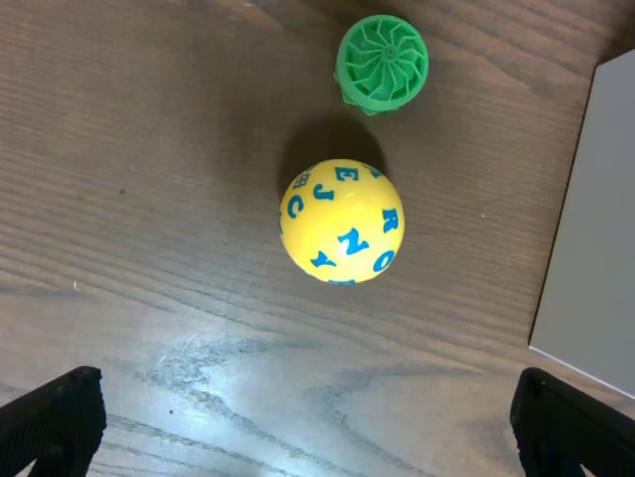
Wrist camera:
When the small round green plastic toy and the box are compared by distance to the camera, the closer is the box.
To grasp the ball, the gripper must open about 6.2 centimeters.
